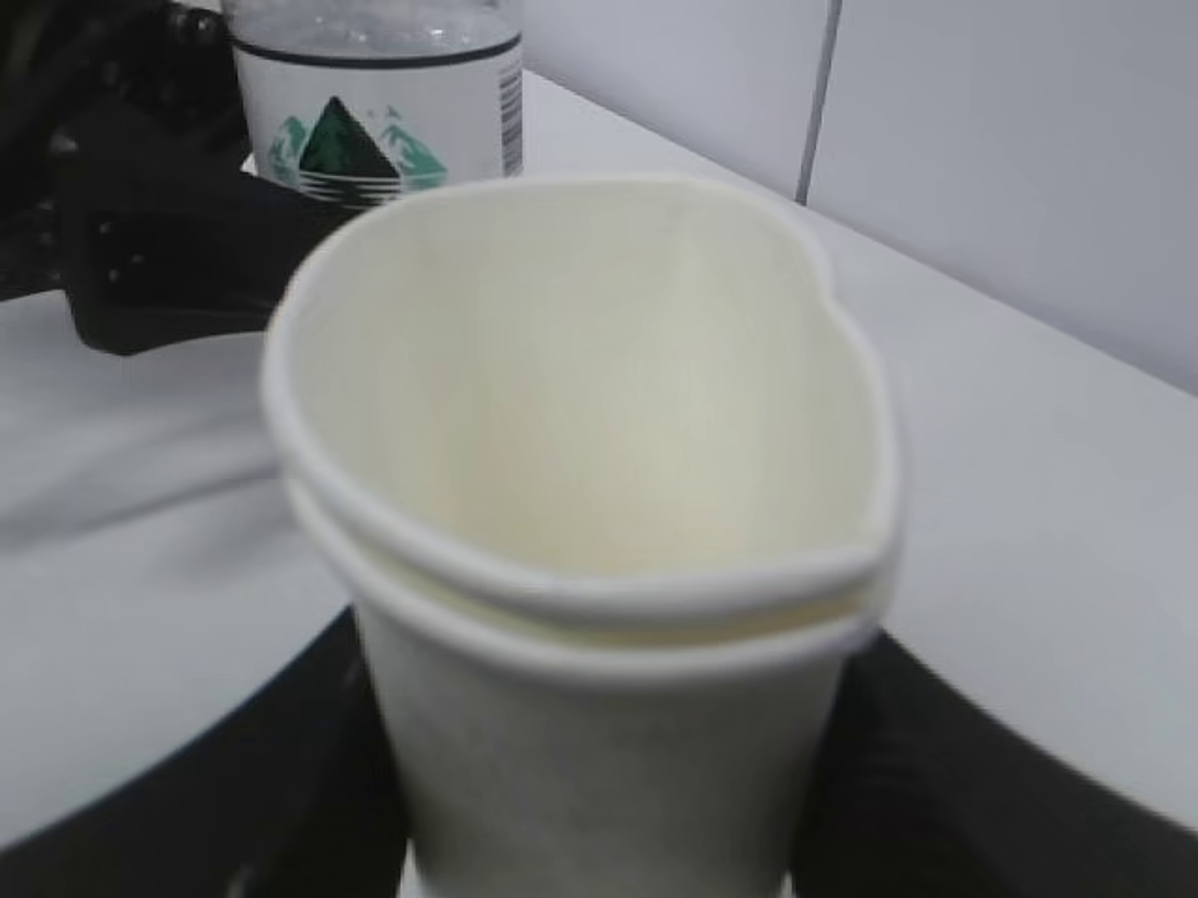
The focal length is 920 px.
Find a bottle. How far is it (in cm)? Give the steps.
Location: (380, 101)
Endpoints: (246, 104), (521, 104)
Span in pixels = 521 − 246 = 275 px
Physical span ≈ 6.0 cm
Distance = focal length × physical span / span in pixels = 920 × 6.0 / 275 = 20.1 cm
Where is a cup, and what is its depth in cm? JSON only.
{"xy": [581, 416], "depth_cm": 12.3}
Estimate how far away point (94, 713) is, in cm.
20.9
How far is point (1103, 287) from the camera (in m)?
0.377
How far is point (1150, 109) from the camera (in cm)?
34.0
